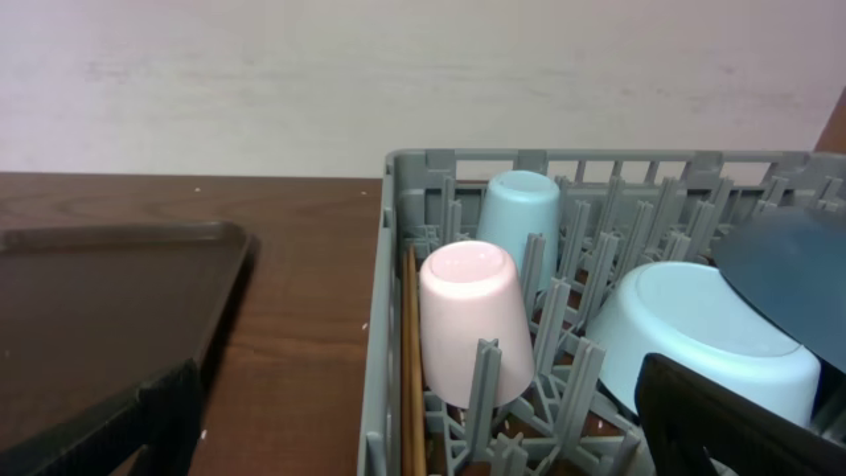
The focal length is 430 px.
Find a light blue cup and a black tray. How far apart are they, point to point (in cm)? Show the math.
Light blue cup: at (521, 198), depth ≈ 32.5 cm
Black tray: at (115, 291), depth ≈ 38.8 cm
Offset across the image ≈ 36.3 cm
Depth offset = 38.8 - 32.5 = 6.3 cm
Straight-line distance = sqrt(offset across the image^2 + depth offset^2) = sqrt(36.3^2 + 6.3^2) = 36.8 cm
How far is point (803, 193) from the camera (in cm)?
41.5
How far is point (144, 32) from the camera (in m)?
0.520
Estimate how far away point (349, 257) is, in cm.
44.8
